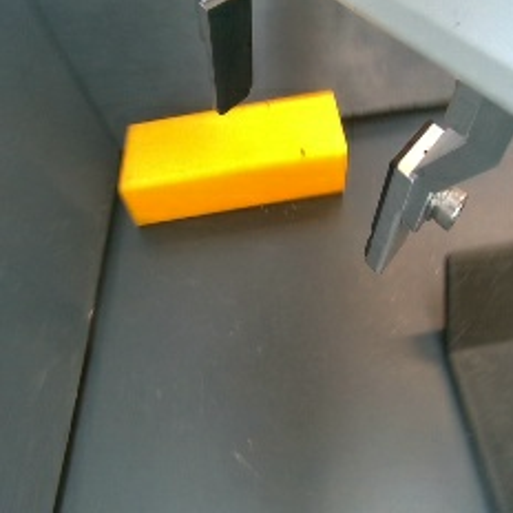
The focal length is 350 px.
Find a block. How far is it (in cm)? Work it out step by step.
Position in the image: (281, 151)
Edge pixels: (120, 177), (344, 139)
Apparent size = sqrt((344 - 120)^2 + (177 - 139)^2) = 227 px
Physical size ≈ 14.9 cm
Distance = focal length * physical size / apparent size = 350 * 14.9 / 227 = 23.0 cm
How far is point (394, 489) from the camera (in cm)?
16.6
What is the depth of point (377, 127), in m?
0.279
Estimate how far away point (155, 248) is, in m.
0.237
